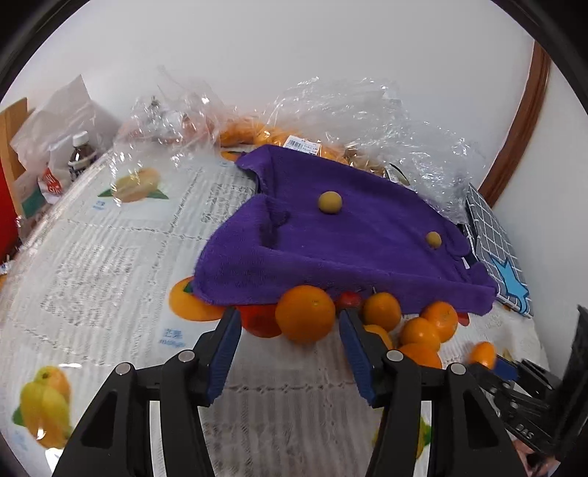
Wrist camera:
Depth of the larger orange located at (305, 313) from the viewer? Answer: 13.4 centimeters.
What depth would a depth sensor at the camera report for the point at (343, 186)? Answer: 31.7 centimeters.
how far apart the point at (417, 138) and the larger orange located at (305, 313) Answer: 40.0 centimeters.
Need depth of the point at (205, 117) from the camera. Answer: 25.8 centimeters.
The point at (417, 138) is how far from the camera? Answer: 33.7 centimeters.
The point at (272, 184) or the point at (317, 347), farther from camera? Answer: The point at (272, 184).
Estimate, in the real 3D scene, the distance from the point at (272, 184) to the point at (343, 186). Answer: 12.6 centimeters.
